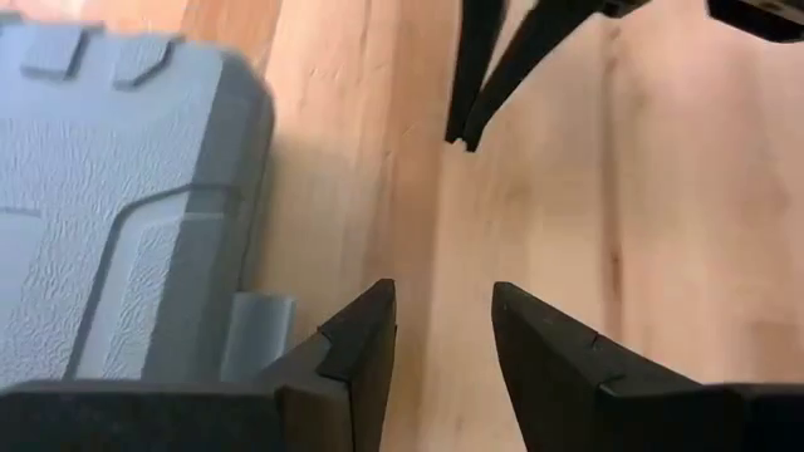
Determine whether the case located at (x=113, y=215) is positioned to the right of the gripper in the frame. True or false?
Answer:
false
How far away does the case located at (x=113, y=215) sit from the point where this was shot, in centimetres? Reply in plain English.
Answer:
Roughly 11.2 cm from the viewpoint.
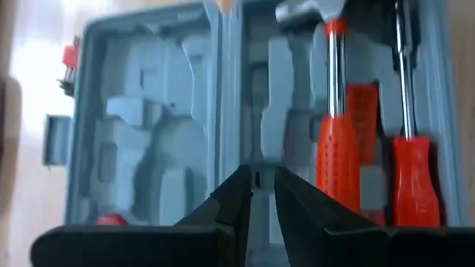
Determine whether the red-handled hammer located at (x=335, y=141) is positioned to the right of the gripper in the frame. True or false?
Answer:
true
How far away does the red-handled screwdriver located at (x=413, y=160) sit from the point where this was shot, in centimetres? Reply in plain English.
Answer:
Roughly 12.9 cm from the viewpoint.
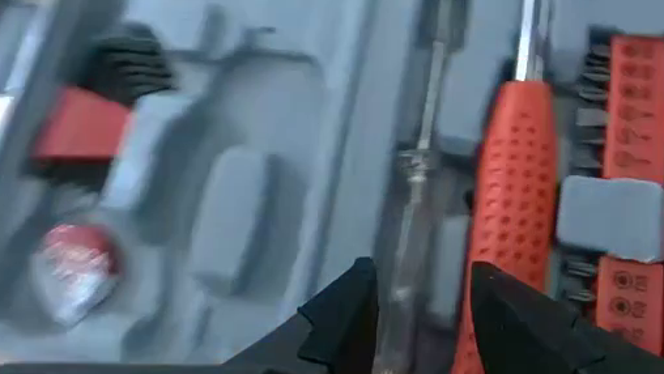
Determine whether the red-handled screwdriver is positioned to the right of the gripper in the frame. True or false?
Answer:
true
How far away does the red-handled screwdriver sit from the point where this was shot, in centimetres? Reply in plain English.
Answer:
Roughly 12.3 cm from the viewpoint.
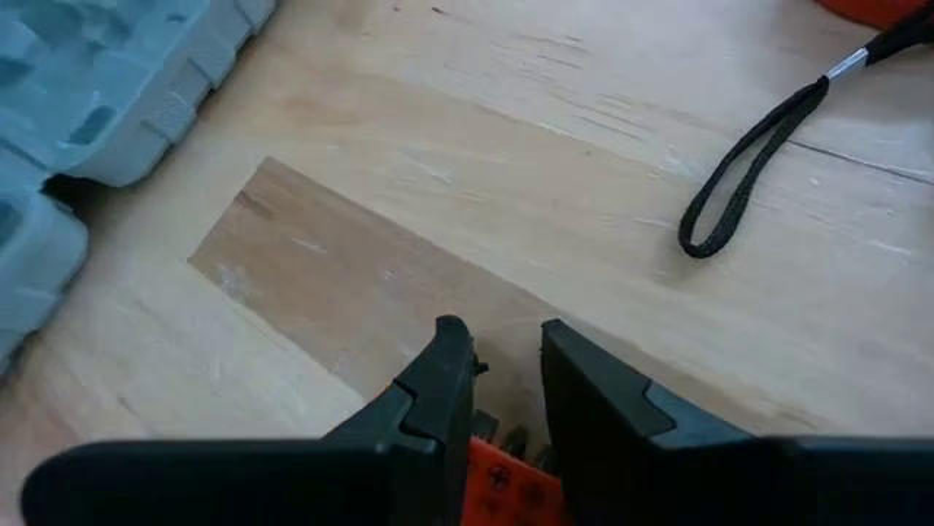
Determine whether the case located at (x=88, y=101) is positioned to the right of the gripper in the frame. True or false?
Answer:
false
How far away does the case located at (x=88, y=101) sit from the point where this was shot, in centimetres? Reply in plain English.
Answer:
Roughly 15.9 cm from the viewpoint.
